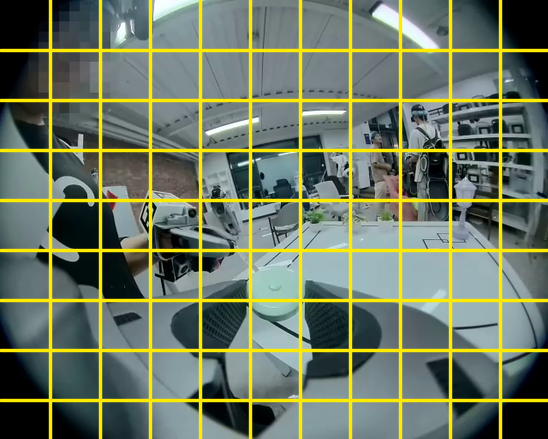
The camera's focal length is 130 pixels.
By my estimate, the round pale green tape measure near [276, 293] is 0.3ft from the camera.
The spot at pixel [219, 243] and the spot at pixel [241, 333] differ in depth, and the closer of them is the spot at pixel [219, 243].
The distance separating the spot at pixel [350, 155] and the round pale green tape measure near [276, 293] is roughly 17.1ft.
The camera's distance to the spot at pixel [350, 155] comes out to 13.0ft.
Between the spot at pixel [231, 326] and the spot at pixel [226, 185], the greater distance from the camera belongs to the spot at pixel [226, 185].
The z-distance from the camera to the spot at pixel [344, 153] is 12.8ft.
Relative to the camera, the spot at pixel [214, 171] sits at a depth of 13.1ft.
